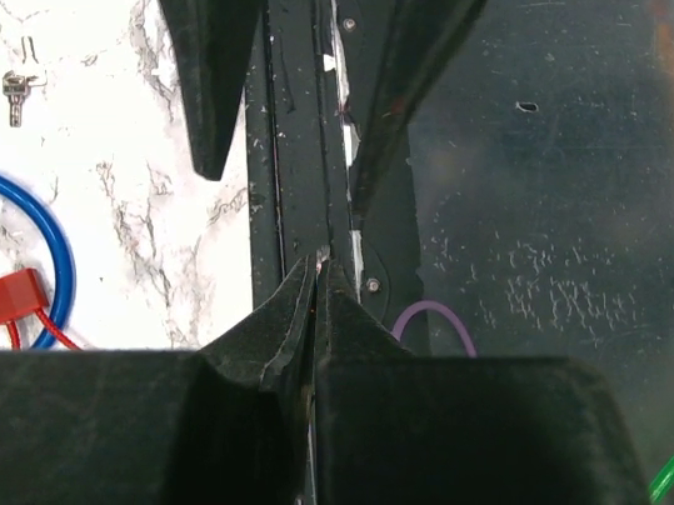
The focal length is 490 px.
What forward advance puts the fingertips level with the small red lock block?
93 millimeters

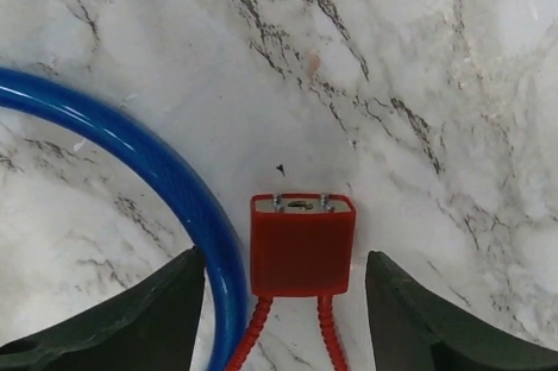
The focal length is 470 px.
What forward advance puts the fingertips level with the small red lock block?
6 millimeters

